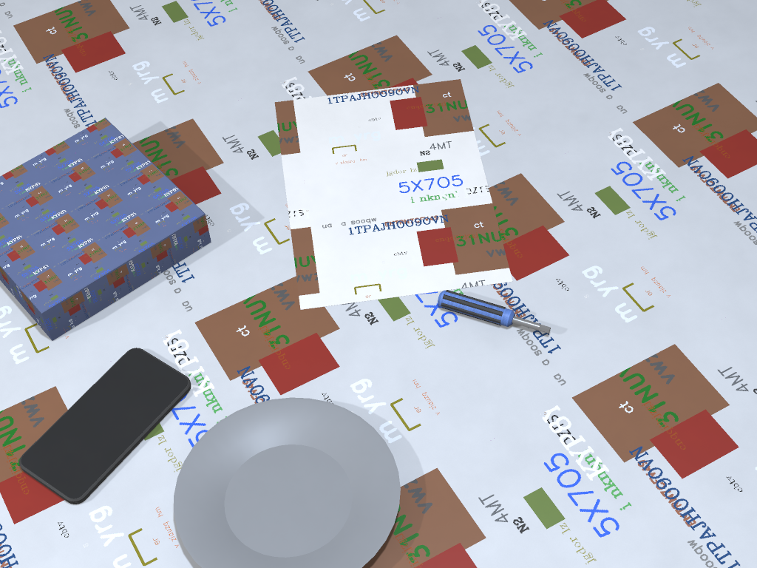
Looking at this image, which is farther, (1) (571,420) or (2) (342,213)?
(2) (342,213)

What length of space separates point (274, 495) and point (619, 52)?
67.3cm

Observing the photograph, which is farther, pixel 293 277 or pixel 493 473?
pixel 293 277

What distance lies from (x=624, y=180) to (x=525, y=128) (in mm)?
127

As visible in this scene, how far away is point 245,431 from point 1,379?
0.816ft

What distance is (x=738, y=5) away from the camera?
5.068 feet

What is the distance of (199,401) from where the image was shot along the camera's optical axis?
1226 millimetres

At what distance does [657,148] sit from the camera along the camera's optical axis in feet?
4.610

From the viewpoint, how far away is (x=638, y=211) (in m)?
1.350

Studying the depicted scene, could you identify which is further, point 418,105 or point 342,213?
point 418,105

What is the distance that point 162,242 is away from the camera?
1296 millimetres

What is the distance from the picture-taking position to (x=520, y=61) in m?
1.501

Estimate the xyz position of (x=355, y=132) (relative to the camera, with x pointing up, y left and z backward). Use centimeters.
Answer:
(16.5, 2.5, -144.0)

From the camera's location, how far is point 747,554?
1.105m

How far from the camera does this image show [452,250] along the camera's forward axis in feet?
4.355

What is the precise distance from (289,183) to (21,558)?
1.576 ft

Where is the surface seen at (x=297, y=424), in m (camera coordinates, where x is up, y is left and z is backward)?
(-0.126, 0.073, -1.192)
